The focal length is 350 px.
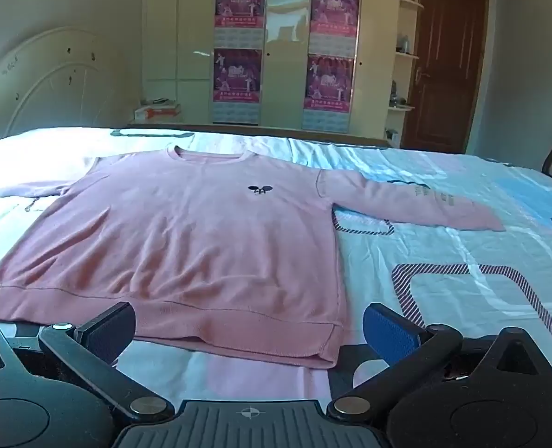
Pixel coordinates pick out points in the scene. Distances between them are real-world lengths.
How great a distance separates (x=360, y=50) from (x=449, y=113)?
1.39 metres

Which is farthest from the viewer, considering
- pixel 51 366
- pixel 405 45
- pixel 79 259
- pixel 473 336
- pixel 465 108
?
pixel 465 108

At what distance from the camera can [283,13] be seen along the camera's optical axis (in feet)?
7.91

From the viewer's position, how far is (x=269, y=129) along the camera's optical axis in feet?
7.57

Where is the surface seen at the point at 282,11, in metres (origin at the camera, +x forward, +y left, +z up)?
(2.401, -0.076, 1.698)

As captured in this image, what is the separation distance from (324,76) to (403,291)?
2.61 meters

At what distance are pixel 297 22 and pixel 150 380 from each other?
2.81 metres

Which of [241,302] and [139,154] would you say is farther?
[139,154]

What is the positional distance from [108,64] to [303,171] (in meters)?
1.83

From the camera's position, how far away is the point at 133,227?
508mm

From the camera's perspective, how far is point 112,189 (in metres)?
0.61

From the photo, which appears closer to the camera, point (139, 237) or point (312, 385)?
point (312, 385)

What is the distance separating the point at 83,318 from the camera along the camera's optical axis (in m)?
0.34

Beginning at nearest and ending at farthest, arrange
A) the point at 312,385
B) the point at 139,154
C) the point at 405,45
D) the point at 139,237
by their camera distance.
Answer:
the point at 312,385, the point at 139,237, the point at 139,154, the point at 405,45

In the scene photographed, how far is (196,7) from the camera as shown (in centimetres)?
234.9

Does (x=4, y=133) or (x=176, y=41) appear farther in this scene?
(x=176, y=41)

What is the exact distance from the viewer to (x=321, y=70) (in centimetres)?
265.5

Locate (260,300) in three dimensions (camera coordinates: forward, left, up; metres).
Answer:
(0.390, 0.017, -0.088)

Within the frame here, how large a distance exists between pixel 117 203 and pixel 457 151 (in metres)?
3.85

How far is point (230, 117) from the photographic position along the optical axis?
2.83 meters

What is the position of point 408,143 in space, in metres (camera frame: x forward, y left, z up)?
(3.435, -1.420, 0.853)

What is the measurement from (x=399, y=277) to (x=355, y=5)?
8.887 ft

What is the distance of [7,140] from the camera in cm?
79.3
